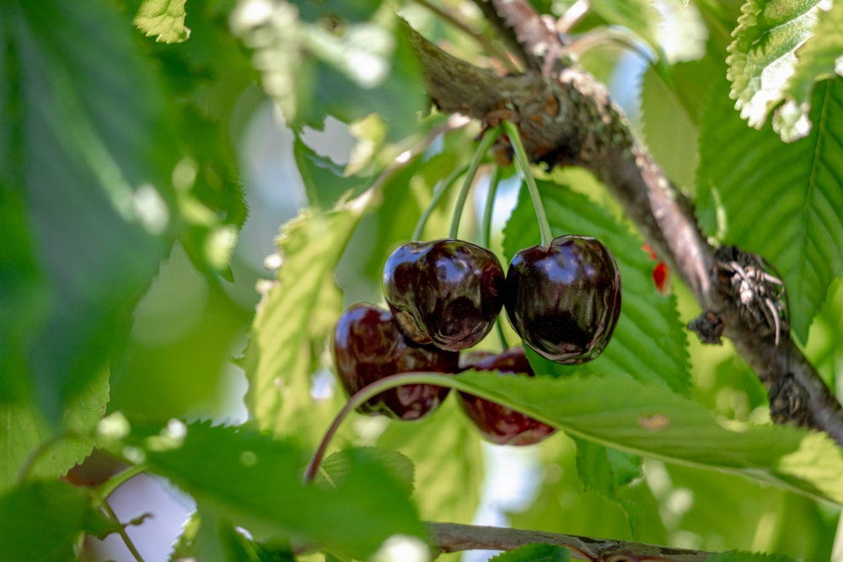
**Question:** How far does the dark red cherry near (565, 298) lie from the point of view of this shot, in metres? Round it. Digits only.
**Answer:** 0.20

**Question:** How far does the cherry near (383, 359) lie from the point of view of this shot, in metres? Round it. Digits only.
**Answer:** 0.24

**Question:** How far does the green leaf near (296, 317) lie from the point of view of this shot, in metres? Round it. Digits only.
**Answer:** 0.27

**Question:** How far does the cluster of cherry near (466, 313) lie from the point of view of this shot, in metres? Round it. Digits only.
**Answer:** 0.21

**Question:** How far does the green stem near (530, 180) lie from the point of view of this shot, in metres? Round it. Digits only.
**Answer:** 0.22

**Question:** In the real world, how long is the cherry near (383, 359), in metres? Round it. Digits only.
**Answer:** 0.03

